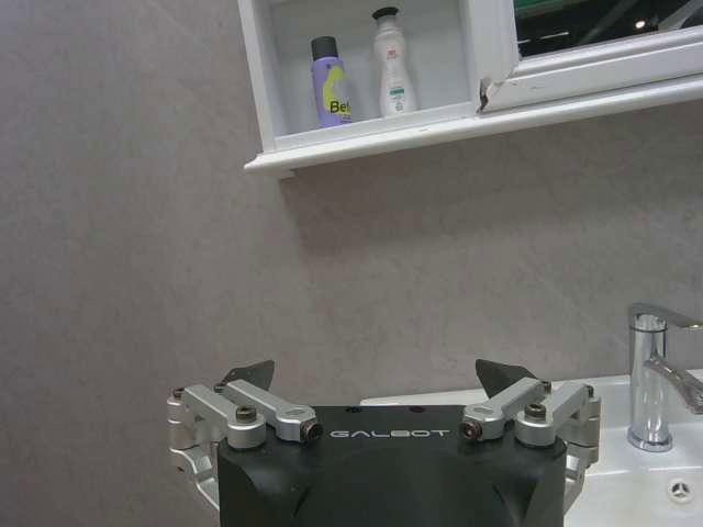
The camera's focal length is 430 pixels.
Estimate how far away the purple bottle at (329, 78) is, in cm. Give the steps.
Actual size ~ 11.7 cm
Edges: (323, 36), (336, 125)
Size in the image = sqrt((336 - 323)**2 + (125 - 36)**2) = 90 px
Distance = focal length * actual size / size in the image = 430 * 11.7 / 90 = 55.9 cm
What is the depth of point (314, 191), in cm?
65.6
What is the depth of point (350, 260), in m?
0.663
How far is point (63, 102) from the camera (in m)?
0.698
